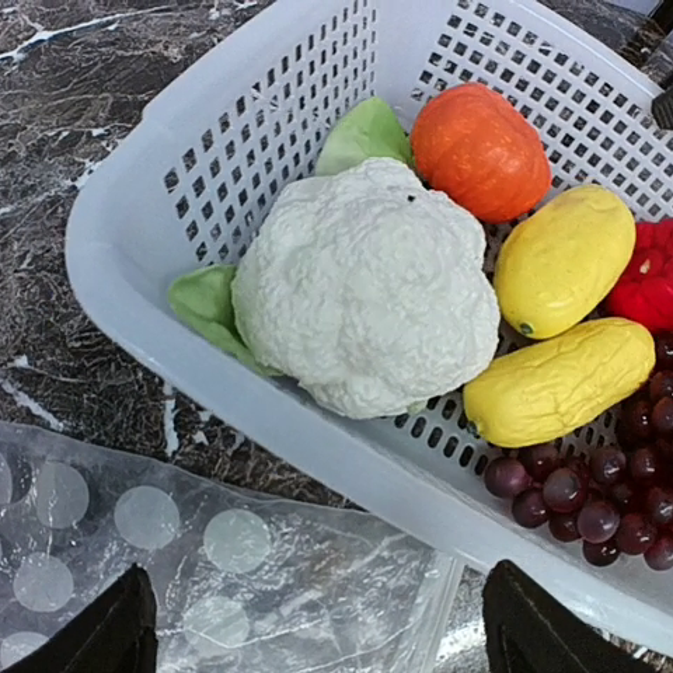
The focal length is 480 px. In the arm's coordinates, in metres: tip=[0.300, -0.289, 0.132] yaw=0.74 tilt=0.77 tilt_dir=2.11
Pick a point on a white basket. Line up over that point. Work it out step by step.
White basket: at (177, 202)
Where the gripper would land: (272, 545)
Offset right in the picture ≈ -0.042 m
Offset up in the picture ≈ 0.120 m
Picture right, in the arm's axes = (cos(yaw), sin(yaw)) = (cos(0.74), sin(0.74)) = (0.738, 0.674)
Picture up, in the arm's axes = (-sin(yaw), cos(yaw)) = (-0.674, 0.738)
Move = offset right × picture right + offset up × picture up = -0.042 × (0.738, 0.674) + 0.120 × (-0.674, 0.738) = (-0.112, 0.060) m
New position = tip + move = (0.300, -0.289) + (-0.112, 0.060) = (0.188, -0.229) m
Distance to move = √((-0.112)² + 0.060²) = 0.127 m
Lined up to begin with (within 0.02 m)? 0.127 ≥ 0.02, so no
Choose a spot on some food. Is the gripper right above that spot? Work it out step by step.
Food: at (564, 258)
Where the gripper would land: (272, 545)
Offset right in the picture ≈ 0.132 m
Offset up in the picture ≈ 0.123 m
Picture right, in the arm's axes = (cos(yaw), sin(yaw)) = (cos(0.74), sin(0.74)) = (0.738, 0.674)
Picture up, in the arm's axes = (-sin(yaw), cos(yaw)) = (-0.674, 0.738)
Move = offset right × picture right + offset up × picture up = 0.132 × (0.738, 0.674) + 0.123 × (-0.674, 0.738) = (0.015, 0.180) m
New position = tip + move = (0.300, -0.289) + (0.015, 0.180) = (0.315, -0.109) m
Distance to move = √(0.015² + 0.180²) = 0.181 m
Lined up (within 0.02 m)? 0.181 ≥ 0.02, so no
